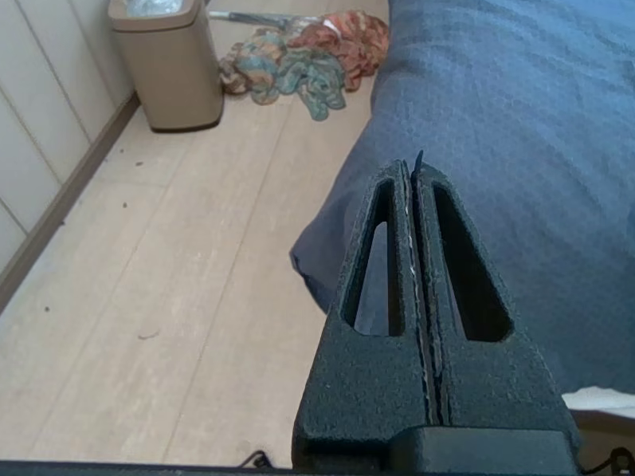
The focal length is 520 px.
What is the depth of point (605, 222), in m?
0.35
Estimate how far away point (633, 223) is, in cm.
34.9
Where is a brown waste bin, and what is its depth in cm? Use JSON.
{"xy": [166, 42], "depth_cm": 108.6}
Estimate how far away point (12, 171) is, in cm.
100.9
